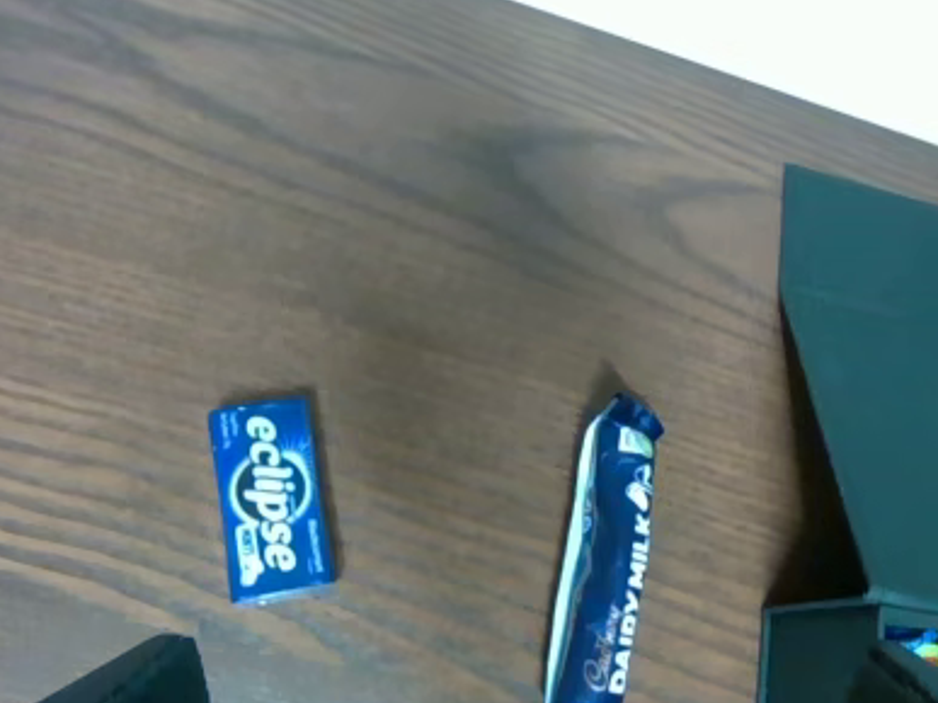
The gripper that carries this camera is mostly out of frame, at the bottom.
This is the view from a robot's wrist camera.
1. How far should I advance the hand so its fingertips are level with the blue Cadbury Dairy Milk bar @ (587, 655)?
6.5 in in the pointing direction.
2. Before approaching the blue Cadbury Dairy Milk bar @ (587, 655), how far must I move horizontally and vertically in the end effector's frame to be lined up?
Go 1.1 in to the right and 6.2 in down.
